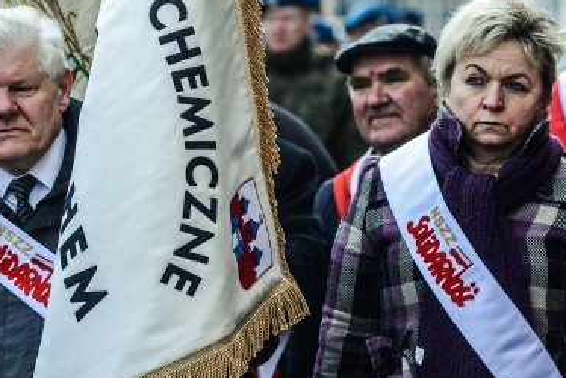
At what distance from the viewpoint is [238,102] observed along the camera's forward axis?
14.4 ft

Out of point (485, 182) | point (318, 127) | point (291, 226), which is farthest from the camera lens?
point (318, 127)

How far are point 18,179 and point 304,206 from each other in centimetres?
170

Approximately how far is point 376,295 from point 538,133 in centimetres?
58

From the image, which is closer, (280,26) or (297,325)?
(297,325)

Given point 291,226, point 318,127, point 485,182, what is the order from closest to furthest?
1. point 485,182
2. point 291,226
3. point 318,127

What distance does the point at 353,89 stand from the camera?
6263 millimetres

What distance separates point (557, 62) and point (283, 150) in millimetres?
1669

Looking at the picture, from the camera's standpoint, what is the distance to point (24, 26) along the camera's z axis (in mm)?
4565

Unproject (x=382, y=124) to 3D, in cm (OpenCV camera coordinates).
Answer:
(34, -22, 618)

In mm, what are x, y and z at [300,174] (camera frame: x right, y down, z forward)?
(59, -49, 6143)

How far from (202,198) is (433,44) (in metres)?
2.16

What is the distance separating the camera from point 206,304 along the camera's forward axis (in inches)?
166

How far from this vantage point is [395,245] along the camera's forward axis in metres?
4.54

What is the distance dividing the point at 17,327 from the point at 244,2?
0.97 meters

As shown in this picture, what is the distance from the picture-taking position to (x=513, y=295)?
14.4ft

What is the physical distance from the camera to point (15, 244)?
4.48m

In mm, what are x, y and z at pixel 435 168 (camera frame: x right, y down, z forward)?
(380, -51, 4563)

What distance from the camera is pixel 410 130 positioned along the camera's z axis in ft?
20.2

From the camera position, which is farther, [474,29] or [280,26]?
[280,26]

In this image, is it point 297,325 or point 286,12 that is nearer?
point 297,325

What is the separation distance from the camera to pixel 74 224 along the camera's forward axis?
420 centimetres

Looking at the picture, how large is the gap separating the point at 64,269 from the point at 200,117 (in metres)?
0.48
